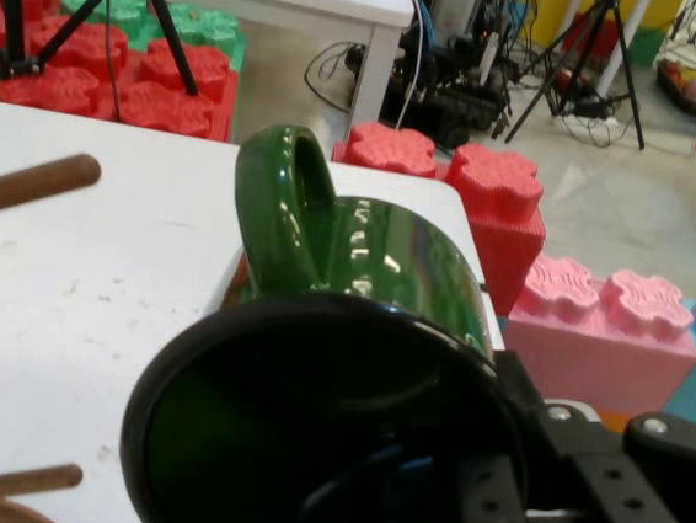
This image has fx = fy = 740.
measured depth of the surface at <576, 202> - 90.0 in
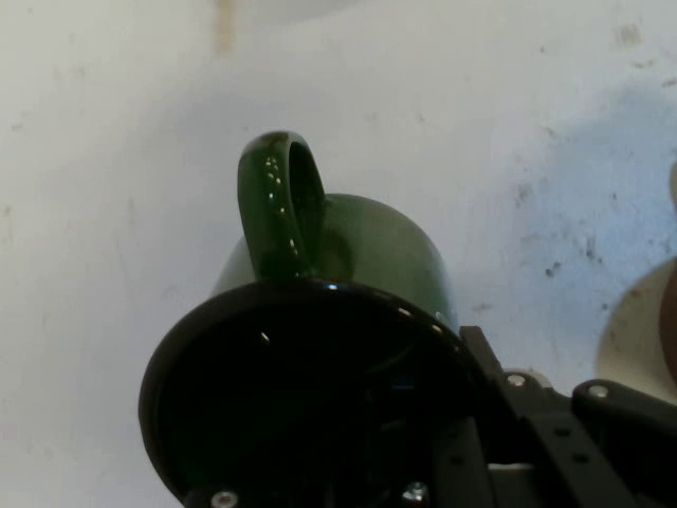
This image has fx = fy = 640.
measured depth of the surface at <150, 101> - 12.2 in
